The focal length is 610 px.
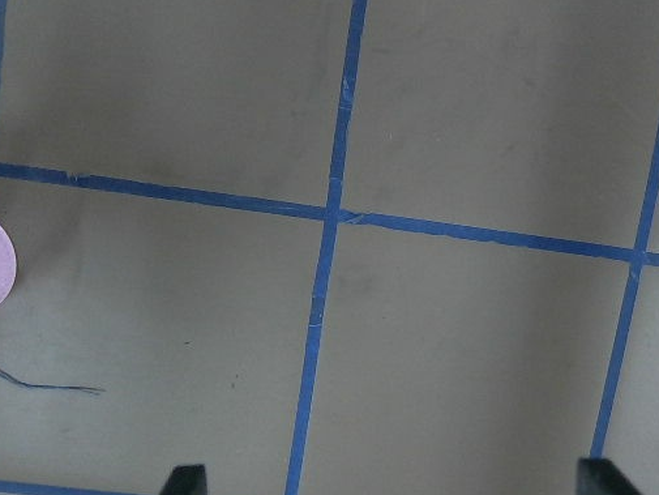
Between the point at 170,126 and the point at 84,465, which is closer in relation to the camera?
the point at 170,126

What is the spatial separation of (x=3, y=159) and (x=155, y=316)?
153mm

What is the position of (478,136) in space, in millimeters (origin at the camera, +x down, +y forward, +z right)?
(-82, 445, 109)

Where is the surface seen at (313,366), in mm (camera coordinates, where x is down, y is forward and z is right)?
(91, 463, -12)

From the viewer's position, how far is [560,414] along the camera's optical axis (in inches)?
18.75

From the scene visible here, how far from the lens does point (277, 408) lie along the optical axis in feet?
1.53

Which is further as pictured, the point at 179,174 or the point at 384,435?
the point at 384,435

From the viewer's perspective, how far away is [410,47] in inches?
17.13

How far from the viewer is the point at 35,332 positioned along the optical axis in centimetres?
45.1

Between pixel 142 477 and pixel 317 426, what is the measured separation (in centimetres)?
14.0

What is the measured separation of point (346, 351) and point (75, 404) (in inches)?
8.18

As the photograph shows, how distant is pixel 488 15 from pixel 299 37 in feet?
0.45

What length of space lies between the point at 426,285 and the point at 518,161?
0.377 feet

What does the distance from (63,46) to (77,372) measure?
0.770 ft

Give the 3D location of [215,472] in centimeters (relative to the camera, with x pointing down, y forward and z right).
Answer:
(17.4, 47.1, -8.8)

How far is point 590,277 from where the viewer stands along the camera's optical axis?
0.46 meters

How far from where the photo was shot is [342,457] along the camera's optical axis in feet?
1.55

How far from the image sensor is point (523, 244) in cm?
45.7

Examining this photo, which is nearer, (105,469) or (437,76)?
(437,76)

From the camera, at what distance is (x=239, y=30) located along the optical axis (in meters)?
0.43

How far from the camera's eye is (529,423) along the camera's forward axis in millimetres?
476
